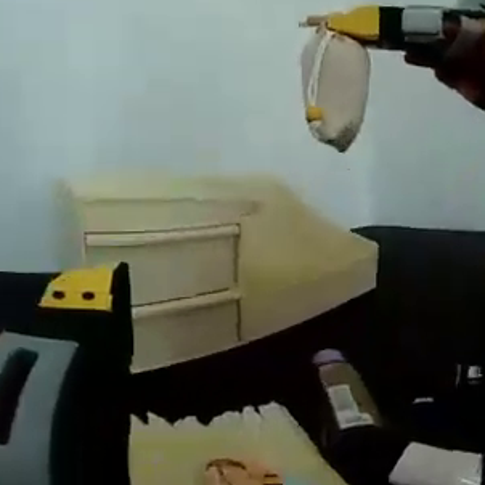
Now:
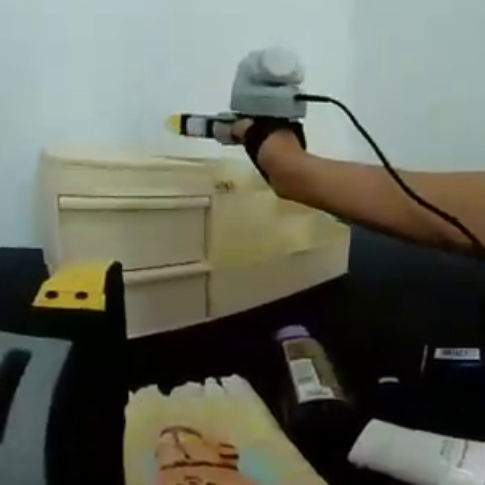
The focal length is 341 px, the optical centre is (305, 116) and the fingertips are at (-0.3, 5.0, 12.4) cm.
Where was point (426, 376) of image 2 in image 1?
[457, 393]
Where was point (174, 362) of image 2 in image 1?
[212, 392]
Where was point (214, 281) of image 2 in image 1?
[245, 308]
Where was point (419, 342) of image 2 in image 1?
[452, 361]
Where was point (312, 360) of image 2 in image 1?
[349, 386]
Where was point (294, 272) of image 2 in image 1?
[323, 292]
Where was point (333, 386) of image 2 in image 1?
[372, 412]
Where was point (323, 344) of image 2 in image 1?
[357, 368]
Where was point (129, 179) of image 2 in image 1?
[154, 212]
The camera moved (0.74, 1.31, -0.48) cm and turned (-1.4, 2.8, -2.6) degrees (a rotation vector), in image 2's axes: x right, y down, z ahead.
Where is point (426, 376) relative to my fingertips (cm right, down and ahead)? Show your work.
Match in image 1: (457, 393)
Lens distortion: too large to triangulate
Estimated depth: about 15.9 cm
Right of the camera: about 7.7 cm
Down from the camera: about 16.5 cm
Offset = (right, down, depth) - fingertips = (7.7, 16.5, 15.9) - (-0.3, 5.0, 12.4) = (8.0, 11.5, 3.5) cm
Would the fingertips close on that exact spot? no
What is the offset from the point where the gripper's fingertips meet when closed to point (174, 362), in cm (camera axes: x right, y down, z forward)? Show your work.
Match in image 1: (212, 392)
Lens distortion: too large to triangulate
Estimated depth: about 18.4 cm
Right of the camera: about -9.4 cm
Down from the camera: about 17.7 cm
Offset = (right, down, depth) - fingertips = (-9.4, 17.7, 18.4) - (-0.3, 5.0, 12.4) = (-9.1, 12.7, 6.0) cm
Would the fingertips close on that exact spot? no
